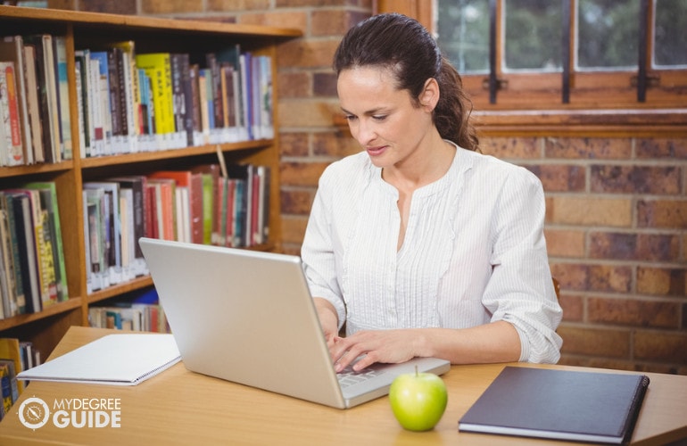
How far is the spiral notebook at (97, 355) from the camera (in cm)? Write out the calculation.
Opposite edges: (16, 376), (180, 353)
Actual span ~ 29.2 cm
Span in pixels = sqrt((180 - 16)**2 + (376 - 353)**2) = 166 px
Focal length ~ 850 px
Distance from the camera = focal length * actual span / span in pixels = 850 * 29.2 / 166 = 149.5 cm
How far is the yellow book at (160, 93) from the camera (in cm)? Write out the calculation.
Opposite edges: (152, 53), (158, 133)
Actual span ~ 24.4 cm
Span in pixels = sqrt((158 - 152)**2 + (133 - 53)**2) = 80 px
Distance from the camera = focal length * actual span / span in pixels = 850 * 24.4 / 80 = 259.2 cm
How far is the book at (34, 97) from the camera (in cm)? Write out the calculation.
Opposite edges: (27, 45), (38, 162)
Actual span ~ 28.4 cm
Span in pixels = sqrt((38 - 27)**2 + (162 - 45)**2) = 118 px
Distance from the camera = focal length * actual span / span in pixels = 850 * 28.4 / 118 = 204.6 cm
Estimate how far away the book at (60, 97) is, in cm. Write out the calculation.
Opposite edges: (59, 37), (67, 159)
Actual span ~ 31.4 cm
Span in pixels = sqrt((67 - 59)**2 + (159 - 37)**2) = 122 px
Distance from the camera = focal length * actual span / span in pixels = 850 * 31.4 / 122 = 218.8 cm
